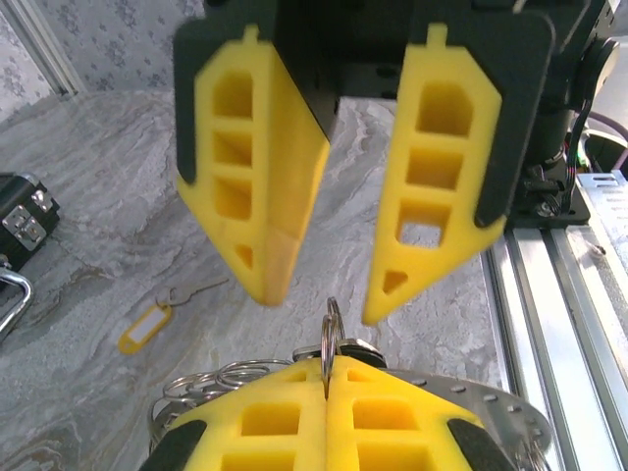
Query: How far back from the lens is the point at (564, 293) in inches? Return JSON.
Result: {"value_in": 11.1}
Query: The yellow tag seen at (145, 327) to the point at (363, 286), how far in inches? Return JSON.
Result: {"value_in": 7.0}
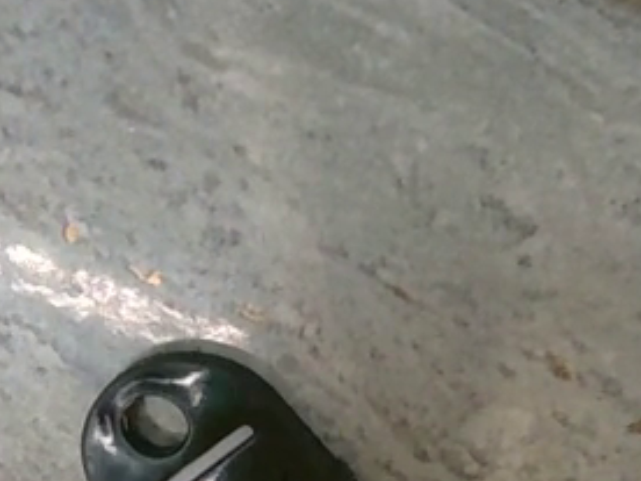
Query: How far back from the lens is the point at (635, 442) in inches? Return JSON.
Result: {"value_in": 3.2}
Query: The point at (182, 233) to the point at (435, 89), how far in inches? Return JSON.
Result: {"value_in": 1.0}
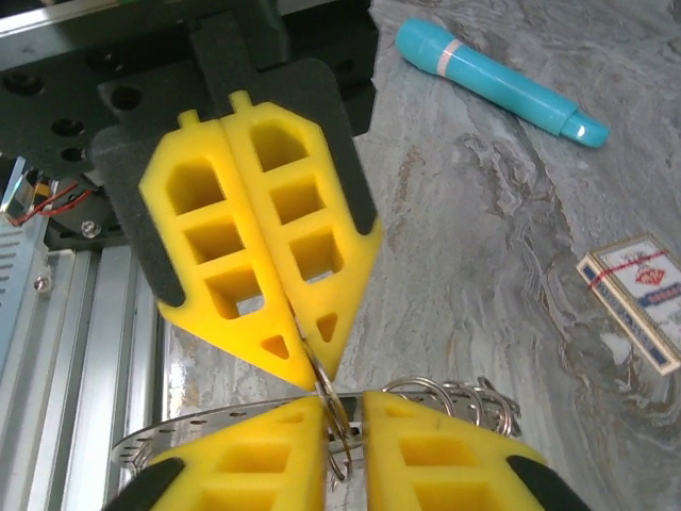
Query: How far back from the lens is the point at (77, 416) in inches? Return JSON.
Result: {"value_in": 9.7}
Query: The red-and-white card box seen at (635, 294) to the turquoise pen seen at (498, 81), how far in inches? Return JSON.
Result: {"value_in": 9.3}
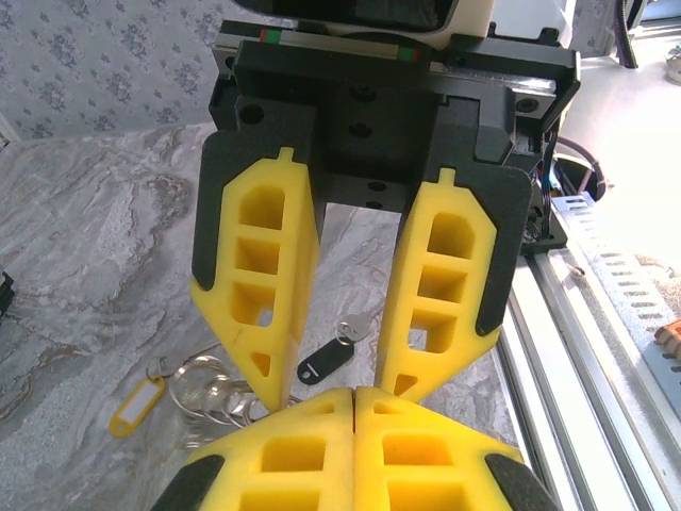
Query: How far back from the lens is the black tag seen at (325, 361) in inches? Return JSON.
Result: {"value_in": 12.4}
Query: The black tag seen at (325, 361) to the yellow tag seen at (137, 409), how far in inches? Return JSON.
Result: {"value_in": 5.6}
